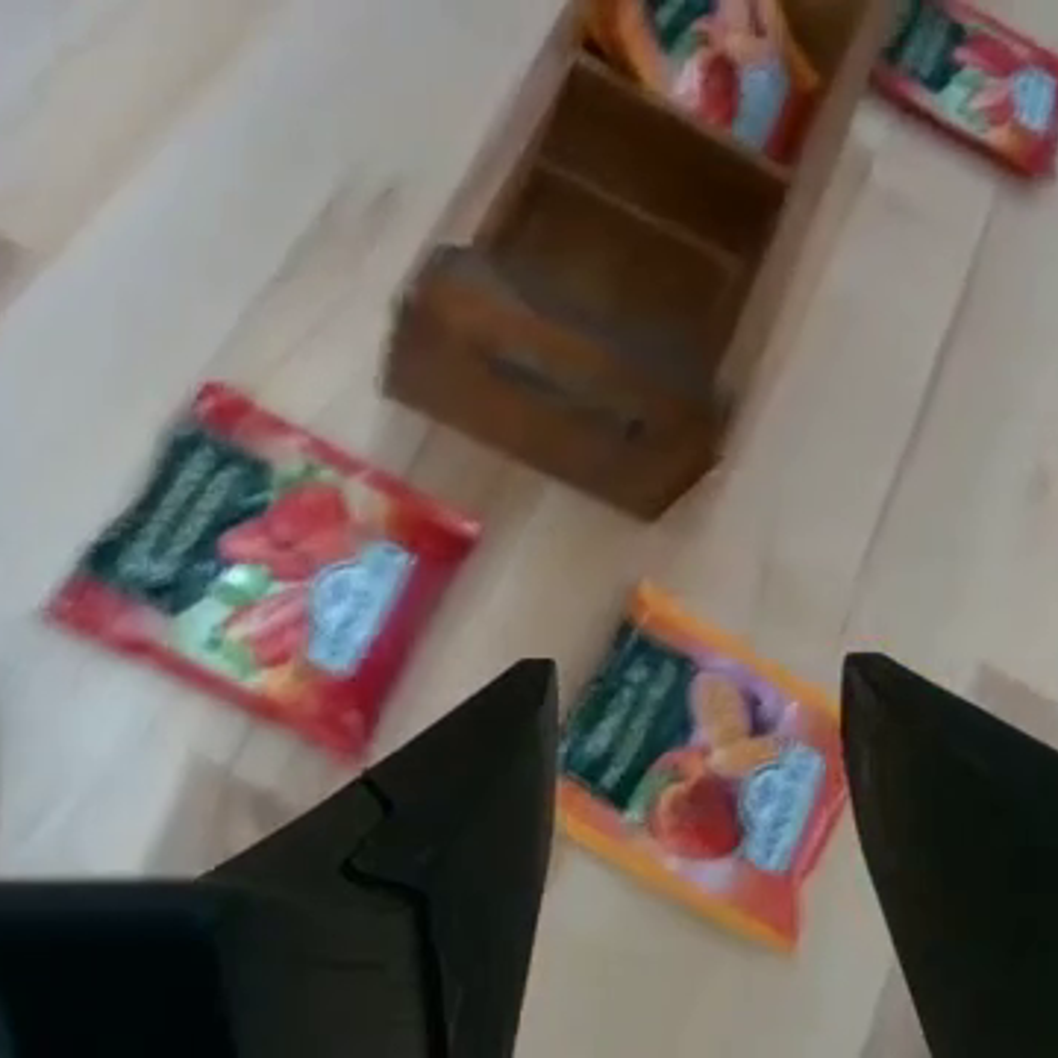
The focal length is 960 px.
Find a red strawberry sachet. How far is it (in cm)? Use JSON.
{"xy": [265, 577], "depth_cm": 21.7}
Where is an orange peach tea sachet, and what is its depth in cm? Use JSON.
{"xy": [703, 745], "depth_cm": 23.8}
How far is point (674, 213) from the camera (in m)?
0.262
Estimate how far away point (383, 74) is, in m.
0.271
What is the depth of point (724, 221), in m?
0.258
